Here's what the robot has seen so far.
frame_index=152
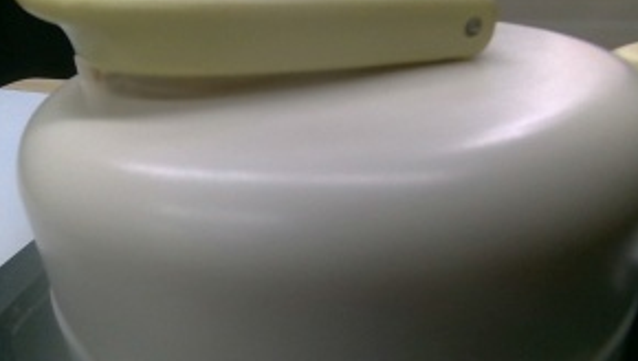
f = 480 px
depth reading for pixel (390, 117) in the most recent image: 5 centimetres
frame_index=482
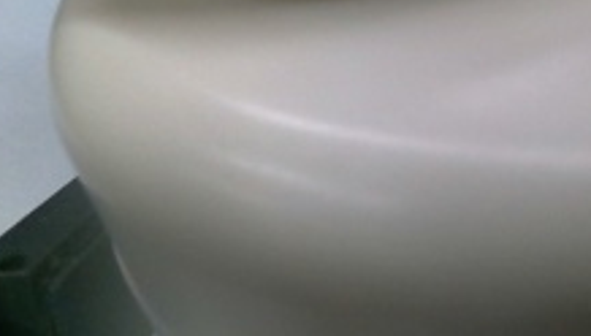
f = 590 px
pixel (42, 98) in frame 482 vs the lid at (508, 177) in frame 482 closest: The lid at (508, 177) in frame 482
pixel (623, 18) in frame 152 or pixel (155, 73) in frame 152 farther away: Pixel (623, 18) in frame 152
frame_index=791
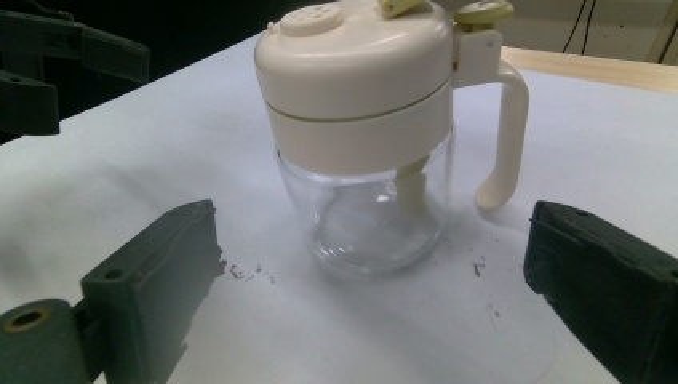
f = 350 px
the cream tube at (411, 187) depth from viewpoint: 15 centimetres
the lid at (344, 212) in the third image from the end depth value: 4 centimetres
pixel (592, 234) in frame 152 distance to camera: 5 centimetres
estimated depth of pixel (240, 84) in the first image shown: 6 centimetres
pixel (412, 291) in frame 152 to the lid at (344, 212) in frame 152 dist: 1 centimetre
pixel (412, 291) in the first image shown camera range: 5 centimetres
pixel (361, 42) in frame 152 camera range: 6 centimetres
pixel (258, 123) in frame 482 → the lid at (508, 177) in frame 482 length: 2 centimetres
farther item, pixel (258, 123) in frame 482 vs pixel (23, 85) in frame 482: Pixel (23, 85) in frame 482
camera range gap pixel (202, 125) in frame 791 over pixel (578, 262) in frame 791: 26 centimetres
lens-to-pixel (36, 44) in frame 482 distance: 29 centimetres
